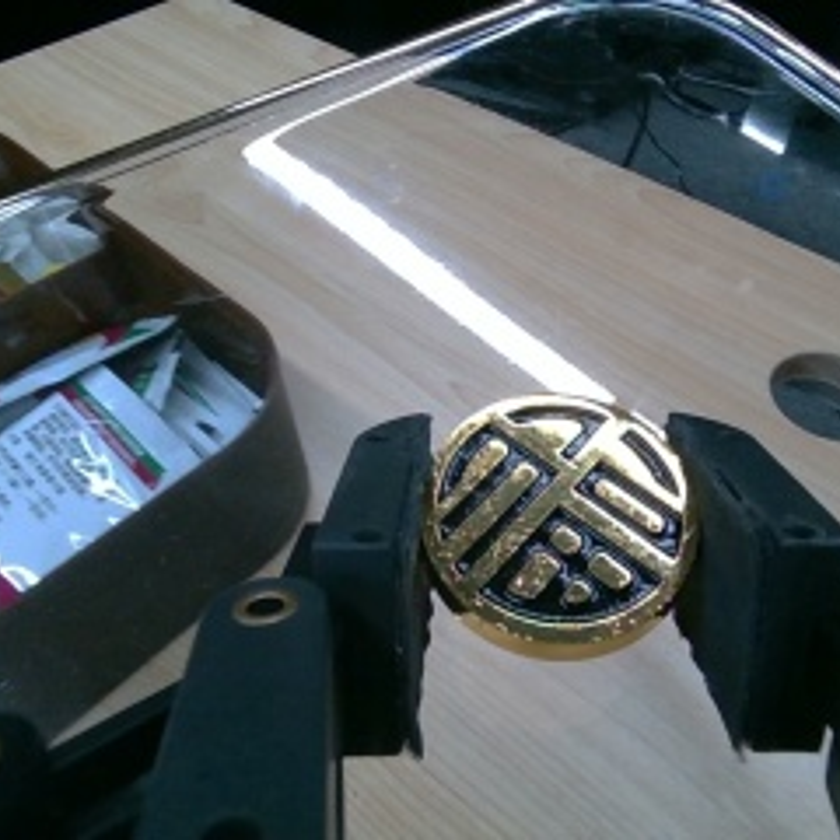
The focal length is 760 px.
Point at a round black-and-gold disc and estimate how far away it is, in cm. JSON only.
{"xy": [558, 530], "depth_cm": 8.7}
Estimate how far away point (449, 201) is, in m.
0.403
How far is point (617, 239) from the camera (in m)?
0.382
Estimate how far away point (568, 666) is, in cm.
24.2
